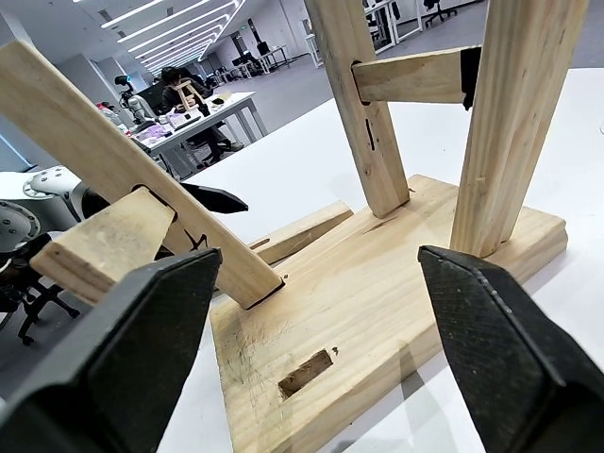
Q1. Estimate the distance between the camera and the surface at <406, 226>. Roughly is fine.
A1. It's 0.23 meters away.

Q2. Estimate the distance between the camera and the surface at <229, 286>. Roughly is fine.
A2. It's 0.22 meters away.

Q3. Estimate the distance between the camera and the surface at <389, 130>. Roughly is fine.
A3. It's 0.22 meters away.

